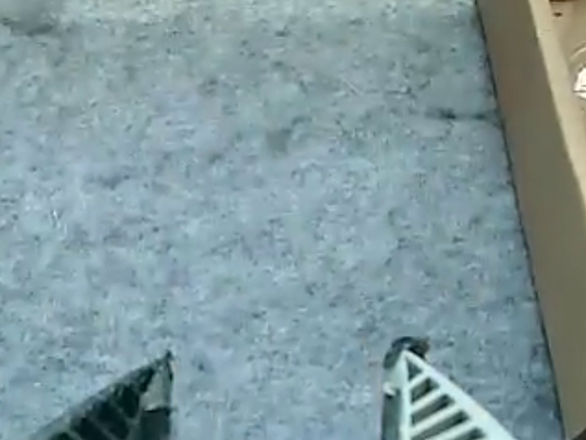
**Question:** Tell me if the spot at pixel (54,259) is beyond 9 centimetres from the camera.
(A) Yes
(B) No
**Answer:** A

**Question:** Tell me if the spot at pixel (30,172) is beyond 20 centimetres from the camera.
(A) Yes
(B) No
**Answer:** A

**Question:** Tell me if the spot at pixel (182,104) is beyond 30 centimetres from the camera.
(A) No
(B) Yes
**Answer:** A

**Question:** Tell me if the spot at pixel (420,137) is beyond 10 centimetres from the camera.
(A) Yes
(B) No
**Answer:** A

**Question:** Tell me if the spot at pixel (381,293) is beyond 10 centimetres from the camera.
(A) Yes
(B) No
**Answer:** A

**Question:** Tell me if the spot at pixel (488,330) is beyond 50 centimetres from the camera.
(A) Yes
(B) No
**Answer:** B

